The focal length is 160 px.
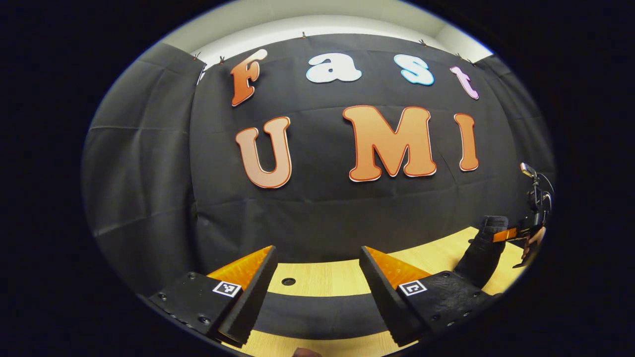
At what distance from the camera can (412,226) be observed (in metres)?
0.528

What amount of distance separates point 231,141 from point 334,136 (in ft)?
1.453

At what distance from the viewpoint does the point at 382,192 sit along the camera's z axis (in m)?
0.523

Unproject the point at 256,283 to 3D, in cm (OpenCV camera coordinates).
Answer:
(-3.8, 7.3, 7.6)

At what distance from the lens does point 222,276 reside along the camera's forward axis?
0.239ft

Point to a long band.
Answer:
(317, 315)

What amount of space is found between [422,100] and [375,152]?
33.7cm

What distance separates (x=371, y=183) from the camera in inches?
20.62

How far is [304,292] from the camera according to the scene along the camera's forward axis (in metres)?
0.396

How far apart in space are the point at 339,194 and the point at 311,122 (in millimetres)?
308

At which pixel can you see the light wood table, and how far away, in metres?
(327, 280), 0.459 metres

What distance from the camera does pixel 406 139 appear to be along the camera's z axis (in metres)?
0.482

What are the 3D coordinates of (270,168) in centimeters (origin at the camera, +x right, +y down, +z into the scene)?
(-17.8, -5.6, 59.4)

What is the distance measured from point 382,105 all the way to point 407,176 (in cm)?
30.9

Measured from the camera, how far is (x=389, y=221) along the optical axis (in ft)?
1.738

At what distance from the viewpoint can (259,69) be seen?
0.537 m
